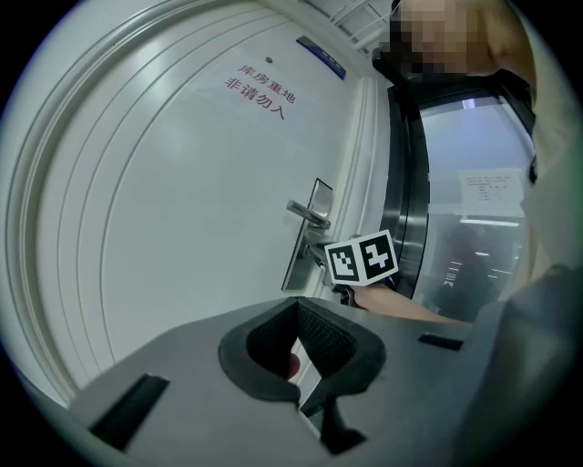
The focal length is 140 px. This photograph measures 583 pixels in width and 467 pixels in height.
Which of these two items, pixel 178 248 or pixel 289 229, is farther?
pixel 289 229

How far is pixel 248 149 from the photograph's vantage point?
27.8 centimetres

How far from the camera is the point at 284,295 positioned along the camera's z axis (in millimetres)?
361

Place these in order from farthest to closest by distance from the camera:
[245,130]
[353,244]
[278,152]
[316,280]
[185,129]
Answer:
1. [316,280]
2. [278,152]
3. [245,130]
4. [185,129]
5. [353,244]

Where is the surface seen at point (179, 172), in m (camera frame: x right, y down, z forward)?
(-0.222, -0.117, 0.213)

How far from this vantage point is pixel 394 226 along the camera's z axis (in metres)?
0.507

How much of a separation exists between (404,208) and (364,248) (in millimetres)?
561

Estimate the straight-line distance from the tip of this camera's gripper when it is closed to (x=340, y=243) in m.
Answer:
0.109

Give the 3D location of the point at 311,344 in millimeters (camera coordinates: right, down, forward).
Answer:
(14, 81, 82)

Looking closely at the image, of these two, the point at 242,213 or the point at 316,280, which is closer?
the point at 242,213

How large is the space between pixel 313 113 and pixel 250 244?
1.466 feet

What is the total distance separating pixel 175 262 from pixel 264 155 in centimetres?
30.5

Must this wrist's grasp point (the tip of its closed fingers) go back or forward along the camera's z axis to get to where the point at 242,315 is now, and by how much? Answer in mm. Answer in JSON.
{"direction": "back", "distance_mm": 33}

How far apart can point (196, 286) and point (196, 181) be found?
0.219 m

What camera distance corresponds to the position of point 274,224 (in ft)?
1.083

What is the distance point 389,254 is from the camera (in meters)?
0.172

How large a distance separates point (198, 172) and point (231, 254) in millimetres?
185

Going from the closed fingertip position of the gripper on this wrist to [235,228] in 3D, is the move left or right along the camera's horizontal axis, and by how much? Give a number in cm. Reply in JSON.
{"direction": "left", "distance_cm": 13.1}

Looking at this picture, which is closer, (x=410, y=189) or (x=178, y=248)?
(x=178, y=248)

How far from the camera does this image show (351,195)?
1.373ft

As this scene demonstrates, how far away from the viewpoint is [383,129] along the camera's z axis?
551 mm

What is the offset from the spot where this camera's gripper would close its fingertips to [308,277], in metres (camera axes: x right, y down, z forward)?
(0.038, 0.081, 0.283)

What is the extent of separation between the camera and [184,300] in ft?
0.761

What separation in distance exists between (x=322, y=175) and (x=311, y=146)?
94 millimetres

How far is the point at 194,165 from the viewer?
226 mm

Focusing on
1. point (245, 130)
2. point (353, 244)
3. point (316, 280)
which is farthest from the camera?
point (316, 280)

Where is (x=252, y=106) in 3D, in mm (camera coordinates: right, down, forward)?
(-100, -316, 265)
